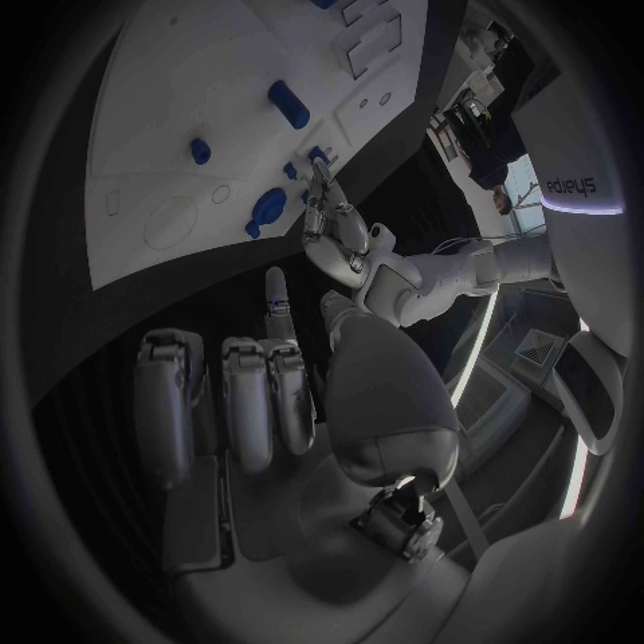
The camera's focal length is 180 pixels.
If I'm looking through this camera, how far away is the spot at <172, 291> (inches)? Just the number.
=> 9.1
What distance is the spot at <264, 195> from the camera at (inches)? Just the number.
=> 9.1
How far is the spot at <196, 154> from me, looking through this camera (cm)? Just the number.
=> 8.7
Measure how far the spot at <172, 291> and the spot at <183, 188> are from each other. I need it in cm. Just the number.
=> 16.8
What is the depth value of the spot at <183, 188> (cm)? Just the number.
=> 12.1
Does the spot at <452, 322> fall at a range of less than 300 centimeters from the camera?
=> Yes
